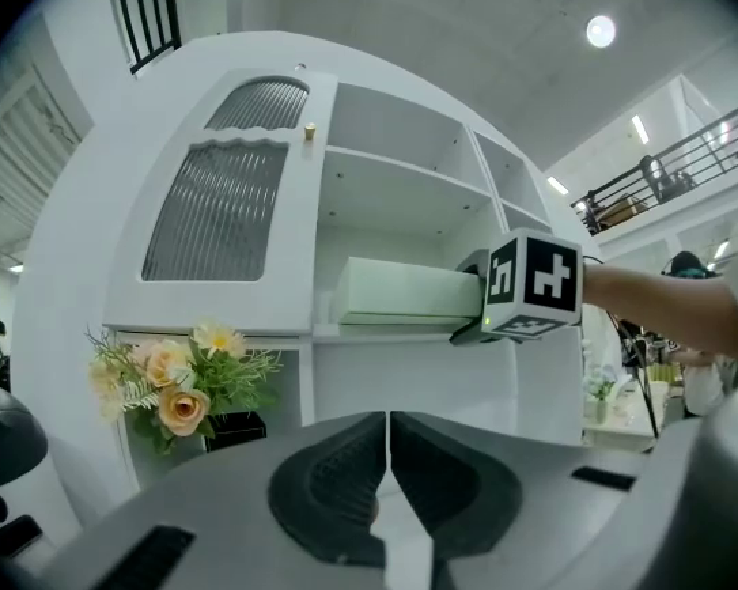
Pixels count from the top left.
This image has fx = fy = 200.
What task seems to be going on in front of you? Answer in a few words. Handling a pale box at a cabinet shelf
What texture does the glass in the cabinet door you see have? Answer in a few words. Ribbed, with vertical lines
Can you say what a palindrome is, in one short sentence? A palindrome is a word or phrase that reads the same forwards and backwards.
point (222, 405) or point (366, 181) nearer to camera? Point (222, 405).
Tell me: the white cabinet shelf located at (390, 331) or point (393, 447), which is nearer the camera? Point (393, 447).
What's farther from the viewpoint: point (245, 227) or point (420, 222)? Point (420, 222).
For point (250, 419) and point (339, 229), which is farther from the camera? Point (339, 229).
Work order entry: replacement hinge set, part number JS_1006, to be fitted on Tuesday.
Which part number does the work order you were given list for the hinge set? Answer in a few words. JS_1006
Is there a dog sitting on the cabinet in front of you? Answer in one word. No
